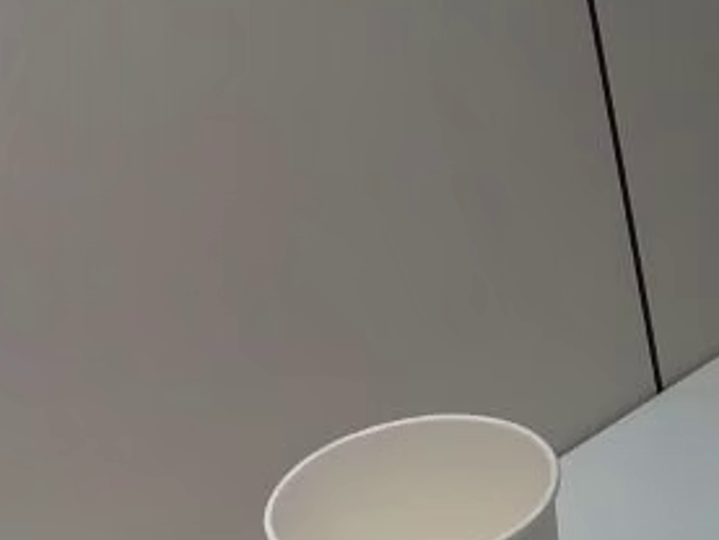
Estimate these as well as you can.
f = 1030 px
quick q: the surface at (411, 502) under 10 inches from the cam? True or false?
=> False.
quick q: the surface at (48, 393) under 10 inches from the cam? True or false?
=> False.
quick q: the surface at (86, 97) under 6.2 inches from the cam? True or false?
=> False.
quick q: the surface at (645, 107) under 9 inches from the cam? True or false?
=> False.
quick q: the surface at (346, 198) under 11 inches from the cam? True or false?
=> False.
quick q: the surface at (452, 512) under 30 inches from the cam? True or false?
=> True.
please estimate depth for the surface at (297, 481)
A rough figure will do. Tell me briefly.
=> The distance from the camera to the surface at (297, 481) is 13 inches.
